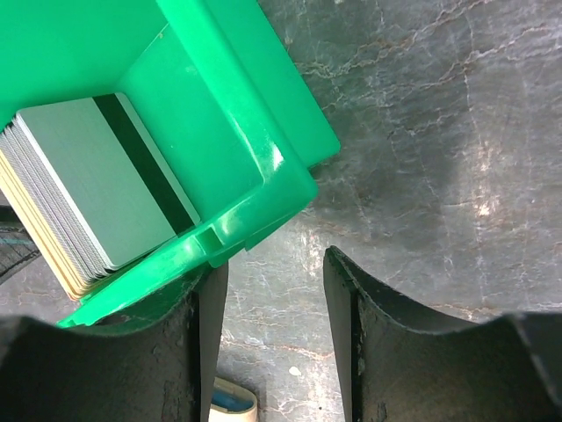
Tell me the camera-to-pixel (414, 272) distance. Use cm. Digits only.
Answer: 15.9
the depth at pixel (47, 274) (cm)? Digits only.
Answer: 28.2
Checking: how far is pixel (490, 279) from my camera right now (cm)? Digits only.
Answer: 14.6
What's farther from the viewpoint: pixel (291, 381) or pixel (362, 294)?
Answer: pixel (291, 381)
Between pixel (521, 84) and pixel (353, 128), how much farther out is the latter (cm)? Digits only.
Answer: 2.8
